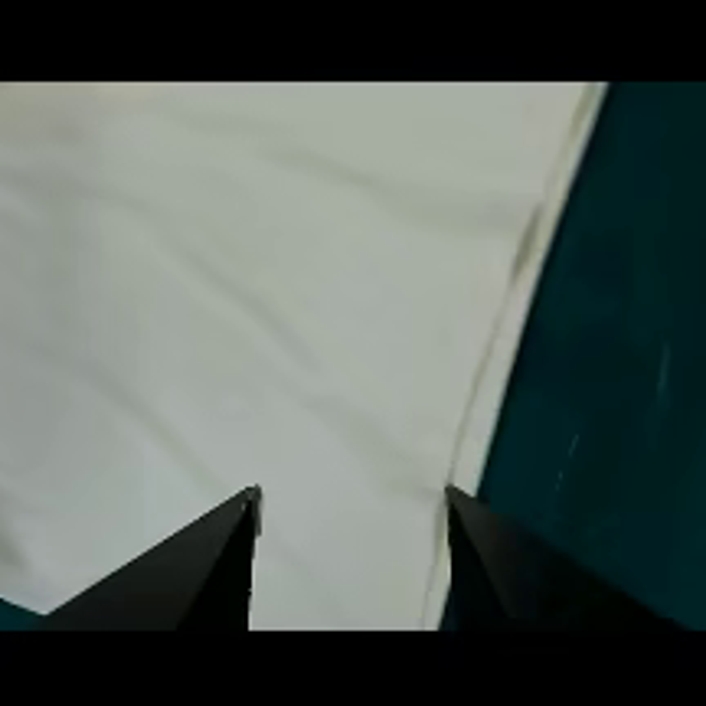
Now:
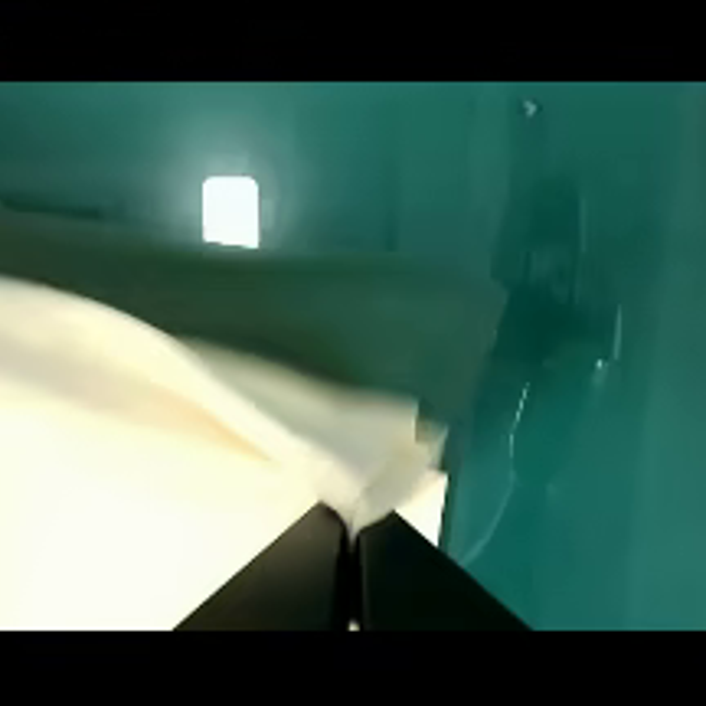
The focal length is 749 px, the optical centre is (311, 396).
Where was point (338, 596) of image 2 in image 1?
on the gripper
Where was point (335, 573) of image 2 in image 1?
on the gripper
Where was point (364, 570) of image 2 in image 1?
on the gripper
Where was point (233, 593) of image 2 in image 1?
on the gripper
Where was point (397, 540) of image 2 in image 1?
on the gripper
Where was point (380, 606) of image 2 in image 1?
on the gripper
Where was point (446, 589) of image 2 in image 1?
on the gripper
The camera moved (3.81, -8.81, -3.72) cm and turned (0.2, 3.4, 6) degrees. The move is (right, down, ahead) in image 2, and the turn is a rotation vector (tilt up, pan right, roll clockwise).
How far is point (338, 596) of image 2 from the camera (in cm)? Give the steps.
In image 1: it moves with the camera, so can't triangulate
Depth by eye ≈ 11.5 cm
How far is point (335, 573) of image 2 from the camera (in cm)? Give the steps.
In image 1: it moves with the camera, so can't triangulate
Depth by eye ≈ 12.2 cm
